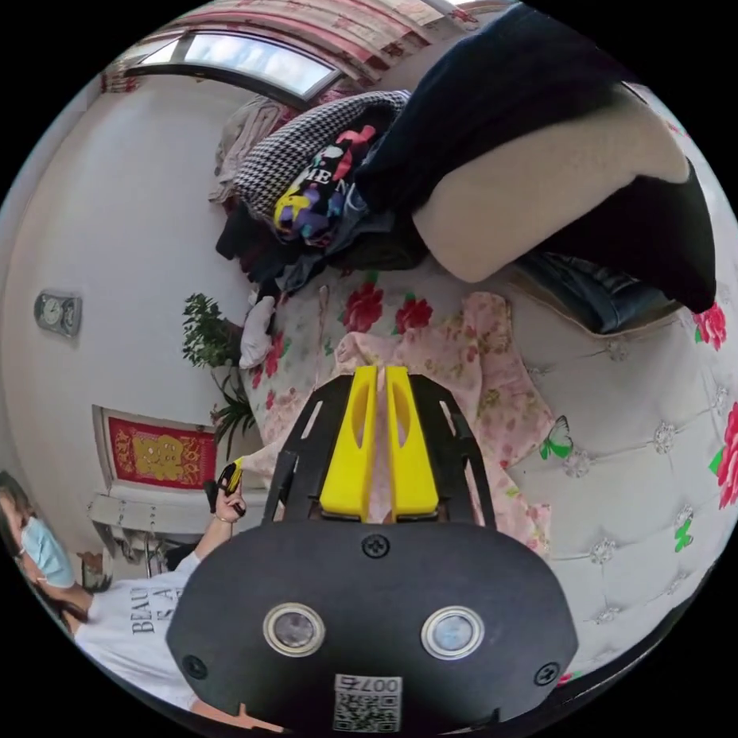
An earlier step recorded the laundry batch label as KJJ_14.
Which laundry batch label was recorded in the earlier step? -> The recorded laundry batch label was KJJ_14.
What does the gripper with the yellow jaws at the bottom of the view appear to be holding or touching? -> The gripper appears to be at a pink floral garment.
From where this photo was taken, how far away is the spot at <180, 347> in cm? Format: JSON -> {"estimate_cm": 128.9}
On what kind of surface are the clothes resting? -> The clothes are resting on a light-coloured, quilted-looking surface decorated with red flowers and green butterflies.
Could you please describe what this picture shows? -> A fisheye view shows a black gripper with yellow jaws over a pink floral garment, with piles of clothing nearby, a person in a white printed shirt at the lower left, and a plant, a clock and a red and gold decoration along a white wall.
Compare the depth of the spot at <567, 387> and the spot at <470, 358>; which is closer to the camera? Format: JSON -> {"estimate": "spot at <567, 387>"}
